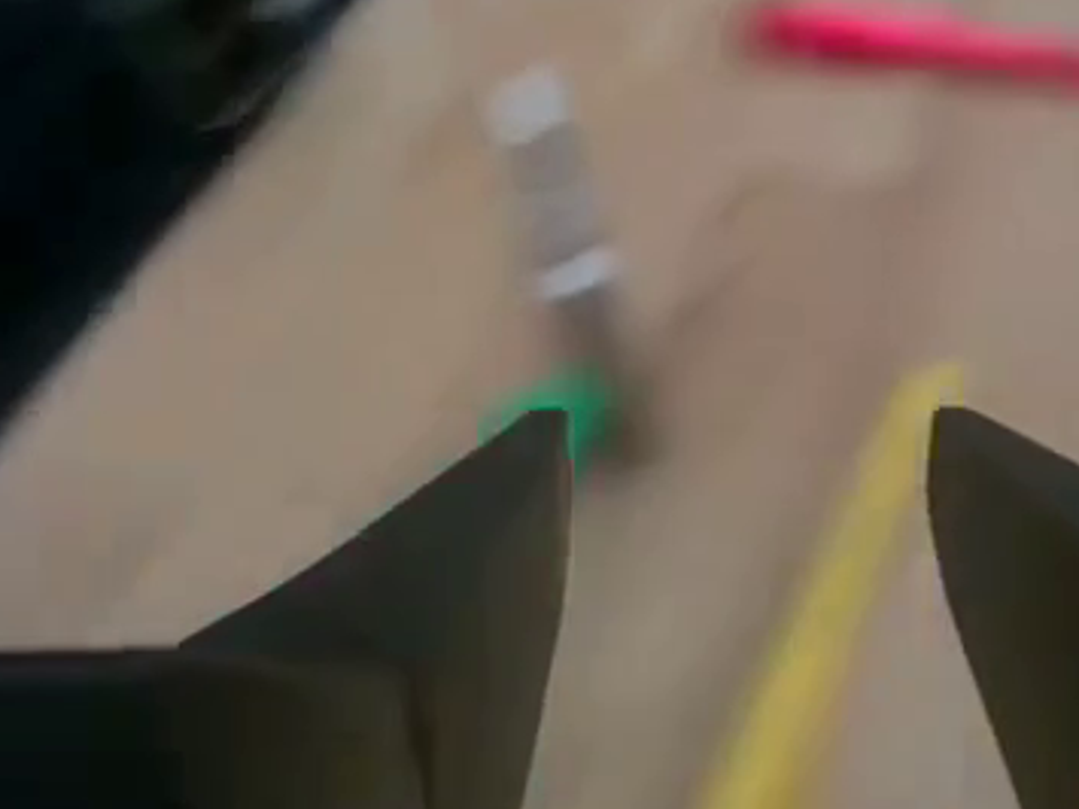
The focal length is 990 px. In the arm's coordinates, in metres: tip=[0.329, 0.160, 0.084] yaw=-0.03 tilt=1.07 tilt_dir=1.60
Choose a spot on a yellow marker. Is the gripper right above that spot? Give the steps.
Yellow marker: at (776, 749)
Where the gripper would land: (775, 710)
Offset right in the image ≈ -0.001 m
Offset up in the image ≈ -0.006 m
Image right, in the arm's axes = (cos(yaw), sin(yaw)) = (cos(-0.03), sin(-0.03)) = (1.000, -0.030)
Image up, in the arm's axes = (-sin(yaw), cos(yaw)) = (0.030, 1.000)
Move = offset right · image right + offset up · image up = -0.001 · (1.000, -0.030) + (-0.006) · (0.030, 1.000) = (-0.001, -0.006) m
Target = tip + move = (0.329, 0.160) + (-0.001, -0.006) = (0.328, 0.154) m
Distance to move = √((-0.001)² + (-0.006)²) = 0.006 m
Lined up (within 0.02 m)? 0.006 < 0.02, so yes
